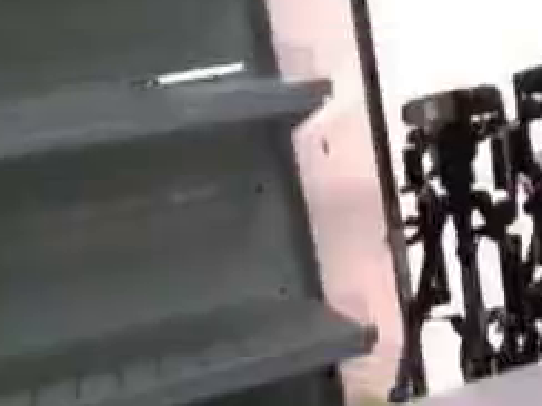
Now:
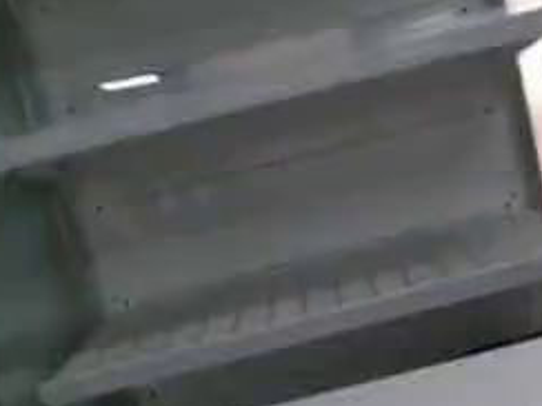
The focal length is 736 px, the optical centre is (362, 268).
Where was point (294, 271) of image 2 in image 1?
[28, 362]
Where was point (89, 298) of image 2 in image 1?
out of view
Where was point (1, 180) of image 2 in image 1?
out of view
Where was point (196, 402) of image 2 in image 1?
out of view
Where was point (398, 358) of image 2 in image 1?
out of view
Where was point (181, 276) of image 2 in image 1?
out of view
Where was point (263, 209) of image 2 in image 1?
out of view
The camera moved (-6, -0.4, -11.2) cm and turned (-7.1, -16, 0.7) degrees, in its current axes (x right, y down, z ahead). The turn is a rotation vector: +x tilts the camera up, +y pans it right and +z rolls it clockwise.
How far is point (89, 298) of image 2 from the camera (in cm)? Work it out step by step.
In image 1: out of view, so can't triangulate
Estimated depth ≈ 141.8 cm
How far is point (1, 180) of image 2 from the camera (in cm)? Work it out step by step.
In image 1: out of view, so can't triangulate
Estimated depth ≈ 119.8 cm
